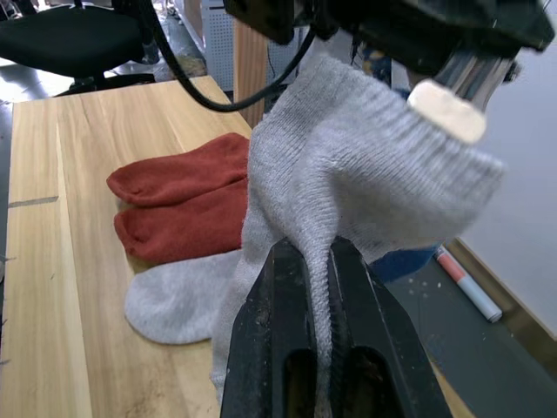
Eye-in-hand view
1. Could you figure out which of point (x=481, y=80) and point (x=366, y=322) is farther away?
Point (x=481, y=80) sits farther back.
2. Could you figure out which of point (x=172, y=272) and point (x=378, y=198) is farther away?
Point (x=172, y=272) sits farther back.
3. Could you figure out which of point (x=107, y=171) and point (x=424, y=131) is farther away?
Point (x=107, y=171) sits farther back.
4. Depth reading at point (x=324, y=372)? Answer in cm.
The camera is 6.6 centimetres from point (x=324, y=372).
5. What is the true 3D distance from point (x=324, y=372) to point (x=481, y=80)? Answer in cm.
Looks like 7.8 centimetres.
